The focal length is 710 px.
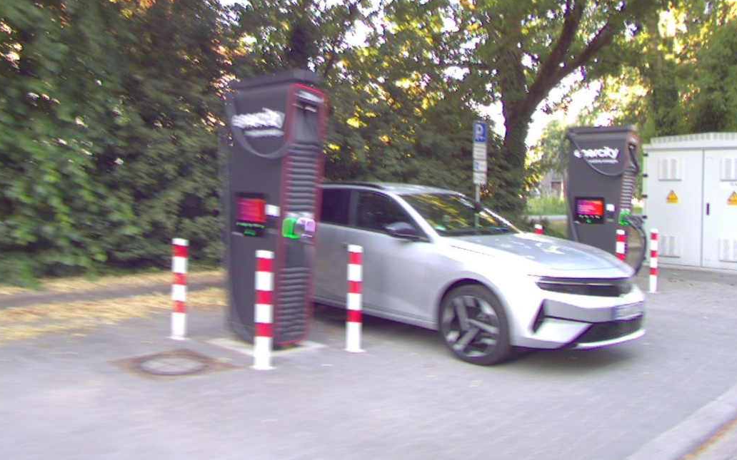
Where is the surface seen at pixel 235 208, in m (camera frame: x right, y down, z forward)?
(-1.22, -0.19, 6.37)

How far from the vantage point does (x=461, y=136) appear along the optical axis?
16.3 metres

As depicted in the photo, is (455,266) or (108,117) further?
(108,117)

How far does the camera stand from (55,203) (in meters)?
8.73

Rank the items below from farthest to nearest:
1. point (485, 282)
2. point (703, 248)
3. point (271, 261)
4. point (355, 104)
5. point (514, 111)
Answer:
point (514, 111)
point (703, 248)
point (355, 104)
point (485, 282)
point (271, 261)

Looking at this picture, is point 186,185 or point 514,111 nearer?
point 186,185

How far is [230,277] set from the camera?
252 inches

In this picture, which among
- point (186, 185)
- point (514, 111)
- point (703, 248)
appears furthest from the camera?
point (514, 111)

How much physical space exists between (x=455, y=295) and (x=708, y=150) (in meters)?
9.79

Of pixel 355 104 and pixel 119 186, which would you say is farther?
pixel 355 104

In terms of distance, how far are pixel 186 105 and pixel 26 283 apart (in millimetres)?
3405

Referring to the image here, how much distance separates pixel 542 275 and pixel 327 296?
2.30 meters

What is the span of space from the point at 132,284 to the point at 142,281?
352mm

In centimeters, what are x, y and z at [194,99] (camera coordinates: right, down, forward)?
(-251, -181, 993)

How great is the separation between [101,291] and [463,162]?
9.26 metres

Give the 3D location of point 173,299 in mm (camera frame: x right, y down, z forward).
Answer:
(-2294, 800, 8141)

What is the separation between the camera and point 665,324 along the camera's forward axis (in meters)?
8.52

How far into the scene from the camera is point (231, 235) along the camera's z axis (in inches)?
250

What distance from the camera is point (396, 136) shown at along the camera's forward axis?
13.8 metres

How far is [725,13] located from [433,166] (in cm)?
1714

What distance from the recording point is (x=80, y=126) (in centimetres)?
861

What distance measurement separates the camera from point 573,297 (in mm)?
5989

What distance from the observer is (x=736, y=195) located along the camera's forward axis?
14.0m
